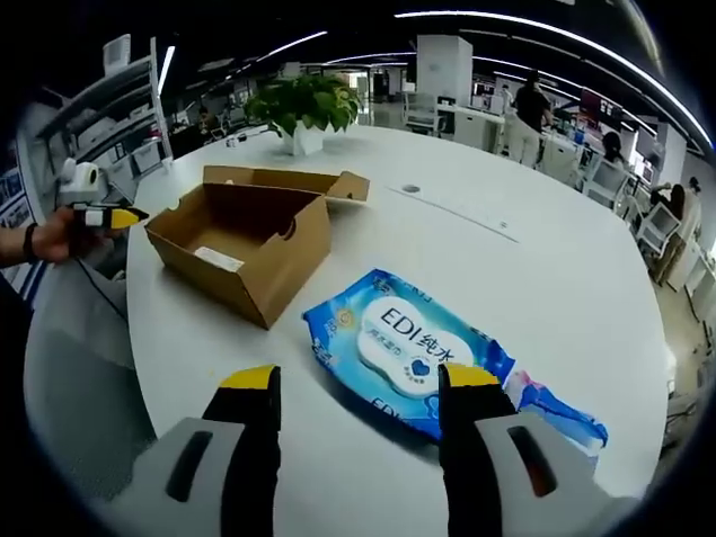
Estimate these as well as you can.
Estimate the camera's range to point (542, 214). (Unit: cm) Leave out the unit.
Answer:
42.7
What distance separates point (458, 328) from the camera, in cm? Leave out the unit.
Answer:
20.1
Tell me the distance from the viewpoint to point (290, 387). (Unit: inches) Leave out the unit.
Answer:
8.0
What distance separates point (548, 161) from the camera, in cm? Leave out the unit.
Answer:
179.5
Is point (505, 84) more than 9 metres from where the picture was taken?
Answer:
no
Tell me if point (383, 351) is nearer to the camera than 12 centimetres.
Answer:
no
